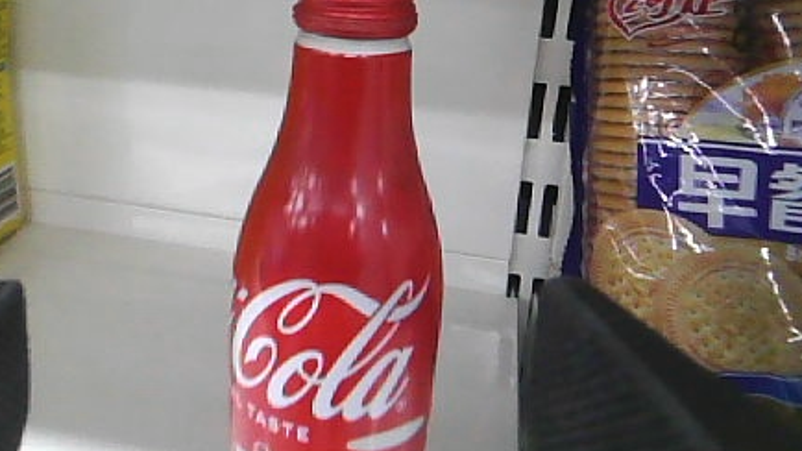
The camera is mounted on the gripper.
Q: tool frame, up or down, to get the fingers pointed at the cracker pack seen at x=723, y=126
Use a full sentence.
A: For pointing at the cracker pack seen at x=723, y=126, the required vertical shift in the gripper frame is down.
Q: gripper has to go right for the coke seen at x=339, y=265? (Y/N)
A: Y
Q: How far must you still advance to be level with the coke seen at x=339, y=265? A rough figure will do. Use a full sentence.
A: Depth-wise, along the approach, the coke seen at x=339, y=265 lies in front of the fingers by 7 centimeters.
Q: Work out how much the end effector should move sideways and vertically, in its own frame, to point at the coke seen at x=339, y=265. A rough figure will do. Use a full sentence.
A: To line the gripper up with the coke seen at x=339, y=265 in its own frame, it should move 1 centimeter to the right and 3 centimeters down.
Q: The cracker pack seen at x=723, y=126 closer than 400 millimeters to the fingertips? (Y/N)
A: Y
